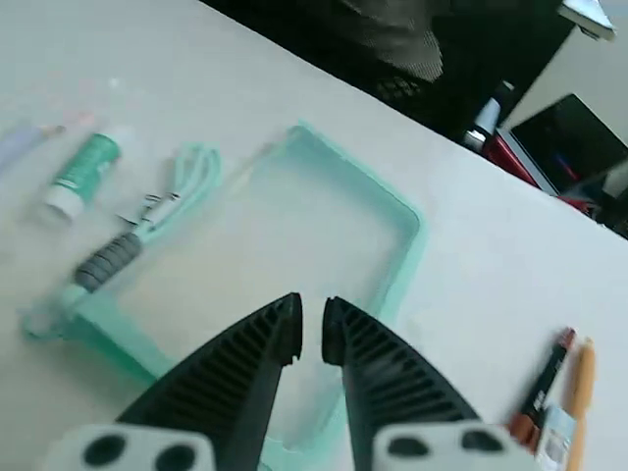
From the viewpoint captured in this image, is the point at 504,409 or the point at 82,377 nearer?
the point at 82,377

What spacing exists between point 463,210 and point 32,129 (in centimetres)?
32.9

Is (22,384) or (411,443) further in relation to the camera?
(22,384)

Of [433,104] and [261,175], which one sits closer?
[261,175]

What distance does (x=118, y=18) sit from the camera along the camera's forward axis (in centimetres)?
37.2

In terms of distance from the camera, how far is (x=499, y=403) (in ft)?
0.913

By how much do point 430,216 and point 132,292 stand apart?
239 mm

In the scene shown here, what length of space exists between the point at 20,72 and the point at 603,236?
1.756 feet

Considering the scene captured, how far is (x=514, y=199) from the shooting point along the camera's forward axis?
0.441 metres

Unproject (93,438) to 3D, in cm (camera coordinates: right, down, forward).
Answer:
(-3.9, 3.4, 7.5)

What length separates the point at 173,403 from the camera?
8.7 centimetres

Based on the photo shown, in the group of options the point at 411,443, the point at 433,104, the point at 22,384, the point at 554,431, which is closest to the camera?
the point at 411,443

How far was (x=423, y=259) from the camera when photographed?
13.13 inches

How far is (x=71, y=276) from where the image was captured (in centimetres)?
22.2

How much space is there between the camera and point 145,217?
0.257m

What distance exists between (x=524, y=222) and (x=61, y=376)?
15.24 inches

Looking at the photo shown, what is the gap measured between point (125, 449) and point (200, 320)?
0.540ft

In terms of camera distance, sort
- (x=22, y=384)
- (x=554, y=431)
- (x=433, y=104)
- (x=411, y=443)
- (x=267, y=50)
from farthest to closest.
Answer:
(x=433, y=104) > (x=267, y=50) > (x=554, y=431) > (x=22, y=384) > (x=411, y=443)

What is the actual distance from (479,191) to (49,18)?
391 mm

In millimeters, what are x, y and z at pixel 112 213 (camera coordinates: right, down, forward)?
(-121, -13, 255)

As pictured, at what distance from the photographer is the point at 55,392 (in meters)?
0.188

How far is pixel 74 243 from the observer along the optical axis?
23.4 centimetres

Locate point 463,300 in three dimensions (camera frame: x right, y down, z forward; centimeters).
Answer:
(10.2, 4.7, 32.3)
